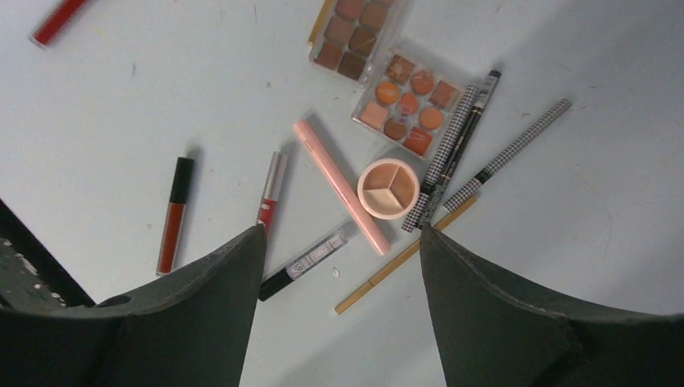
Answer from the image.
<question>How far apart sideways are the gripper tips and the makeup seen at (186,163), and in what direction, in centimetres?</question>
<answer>13 centimetres left.</answer>
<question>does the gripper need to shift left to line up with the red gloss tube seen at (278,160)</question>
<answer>Yes.</answer>
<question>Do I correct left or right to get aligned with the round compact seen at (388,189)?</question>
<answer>Right.</answer>
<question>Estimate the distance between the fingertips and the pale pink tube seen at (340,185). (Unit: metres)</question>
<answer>Roughly 0.14 metres.</answer>
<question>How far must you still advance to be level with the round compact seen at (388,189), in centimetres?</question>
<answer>Roughly 10 centimetres.</answer>
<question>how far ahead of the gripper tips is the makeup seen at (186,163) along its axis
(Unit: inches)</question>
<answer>Roughly 5 inches.</answer>
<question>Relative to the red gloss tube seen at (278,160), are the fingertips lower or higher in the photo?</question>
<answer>Lower.</answer>
